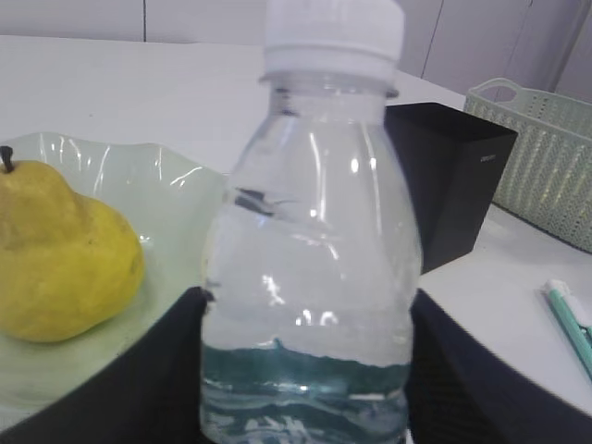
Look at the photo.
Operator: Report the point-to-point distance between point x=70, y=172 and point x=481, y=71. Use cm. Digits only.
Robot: 117.1
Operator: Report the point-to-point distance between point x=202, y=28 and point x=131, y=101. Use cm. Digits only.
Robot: 39.0
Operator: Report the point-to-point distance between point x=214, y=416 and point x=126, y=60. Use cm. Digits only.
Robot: 72.2
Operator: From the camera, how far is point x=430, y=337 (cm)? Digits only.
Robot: 9.4
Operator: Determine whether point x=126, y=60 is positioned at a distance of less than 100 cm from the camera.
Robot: Yes.
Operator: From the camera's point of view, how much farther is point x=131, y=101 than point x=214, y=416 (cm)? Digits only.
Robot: 47.1
